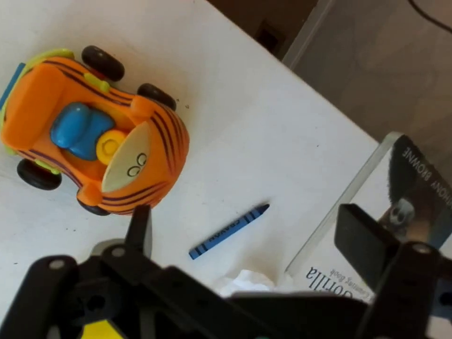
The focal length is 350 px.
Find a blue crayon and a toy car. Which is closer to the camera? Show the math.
Blue crayon: at (255, 213), depth ≈ 30.9 cm
Toy car: at (92, 132), depth ≈ 20.1 cm
Depths: 20.1 < 30.9
Answer: toy car
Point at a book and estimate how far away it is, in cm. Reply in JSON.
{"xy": [399, 189], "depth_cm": 35.7}
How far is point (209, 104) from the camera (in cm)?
26.8
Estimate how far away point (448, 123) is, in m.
0.86
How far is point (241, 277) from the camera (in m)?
0.31
